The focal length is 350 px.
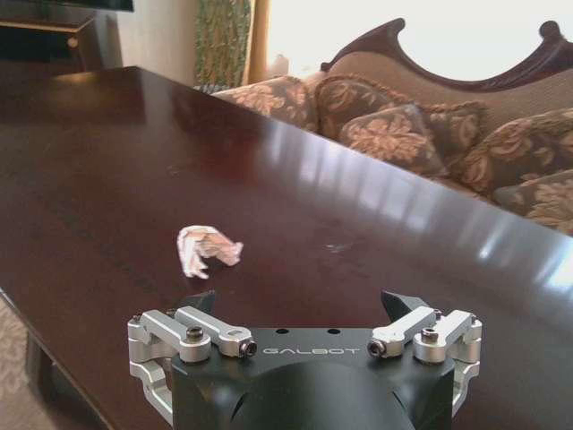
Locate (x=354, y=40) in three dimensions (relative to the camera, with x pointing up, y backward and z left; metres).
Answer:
(0.841, -1.655, -0.349)

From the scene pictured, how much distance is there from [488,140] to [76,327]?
1.404 m

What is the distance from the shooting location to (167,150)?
1.542 ft

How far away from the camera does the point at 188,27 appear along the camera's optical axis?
2632 millimetres

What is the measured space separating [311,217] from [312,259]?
6.7 cm

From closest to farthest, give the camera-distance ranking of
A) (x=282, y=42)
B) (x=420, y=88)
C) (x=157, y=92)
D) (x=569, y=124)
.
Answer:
(x=157, y=92) < (x=569, y=124) < (x=420, y=88) < (x=282, y=42)

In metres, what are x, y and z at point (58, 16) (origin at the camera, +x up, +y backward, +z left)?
(1.142, -1.973, 1.267)

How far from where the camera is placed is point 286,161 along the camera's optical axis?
483mm

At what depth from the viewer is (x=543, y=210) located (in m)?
1.050

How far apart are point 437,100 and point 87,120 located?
133.1cm

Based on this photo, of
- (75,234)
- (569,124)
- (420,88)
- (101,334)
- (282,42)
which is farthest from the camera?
(282,42)

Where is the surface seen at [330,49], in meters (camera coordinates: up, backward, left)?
(1.105, -2.293, -0.323)

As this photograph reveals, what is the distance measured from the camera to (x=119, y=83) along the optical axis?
657mm

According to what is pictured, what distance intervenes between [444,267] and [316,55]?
234.9 centimetres

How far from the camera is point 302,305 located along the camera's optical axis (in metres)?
0.285

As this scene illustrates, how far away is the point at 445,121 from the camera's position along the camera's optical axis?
4.406ft

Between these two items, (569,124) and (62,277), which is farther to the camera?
(569,124)

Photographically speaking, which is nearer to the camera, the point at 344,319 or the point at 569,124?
the point at 344,319

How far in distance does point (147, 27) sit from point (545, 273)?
2.746 meters

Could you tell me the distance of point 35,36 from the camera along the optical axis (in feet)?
6.120

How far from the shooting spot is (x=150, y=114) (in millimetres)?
561

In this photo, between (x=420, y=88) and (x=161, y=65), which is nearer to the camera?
(x=420, y=88)

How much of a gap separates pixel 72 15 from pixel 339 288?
2465 millimetres
